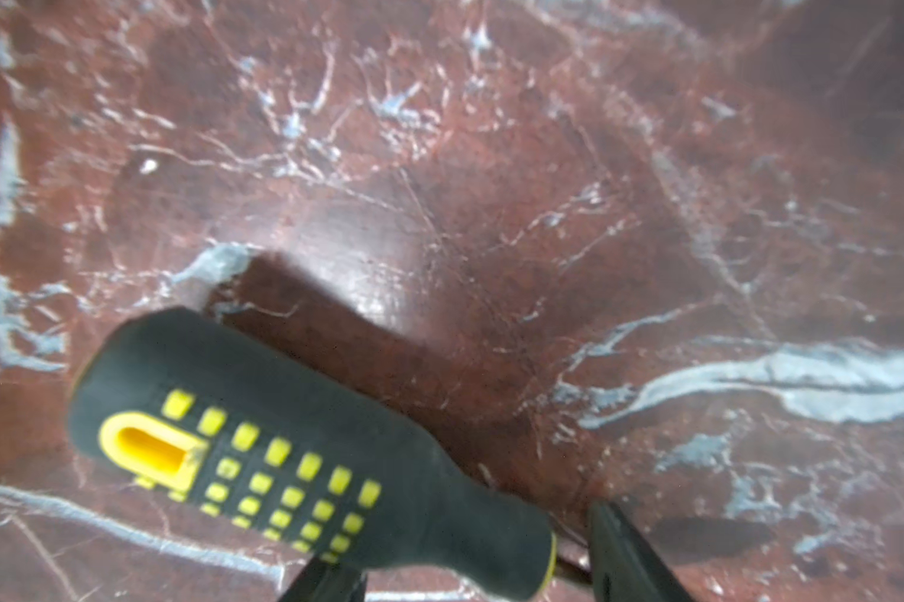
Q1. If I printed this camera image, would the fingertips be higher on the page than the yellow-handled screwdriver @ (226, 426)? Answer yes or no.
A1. No

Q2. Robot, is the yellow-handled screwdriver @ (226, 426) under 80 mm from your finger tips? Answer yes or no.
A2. Yes

